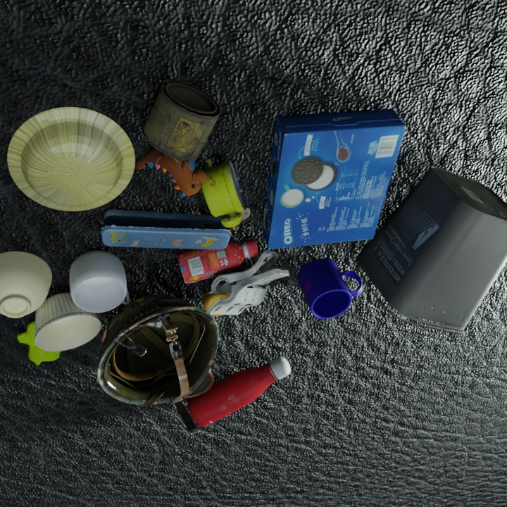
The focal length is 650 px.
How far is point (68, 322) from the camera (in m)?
1.099
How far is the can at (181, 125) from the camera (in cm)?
90.0
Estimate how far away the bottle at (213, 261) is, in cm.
112.0
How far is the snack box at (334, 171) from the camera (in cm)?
105.9
